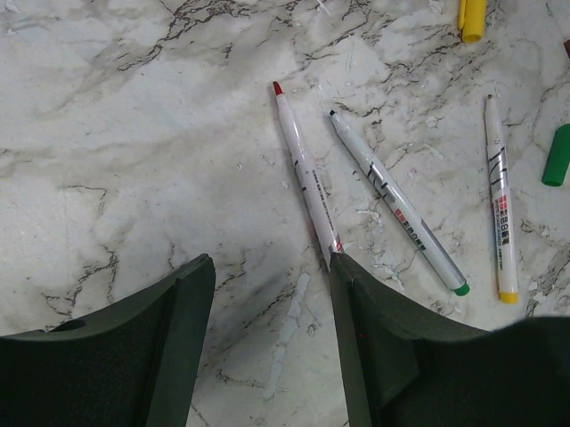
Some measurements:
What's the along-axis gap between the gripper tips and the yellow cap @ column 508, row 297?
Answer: 1.7 centimetres
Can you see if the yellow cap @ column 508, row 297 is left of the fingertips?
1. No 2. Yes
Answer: 1
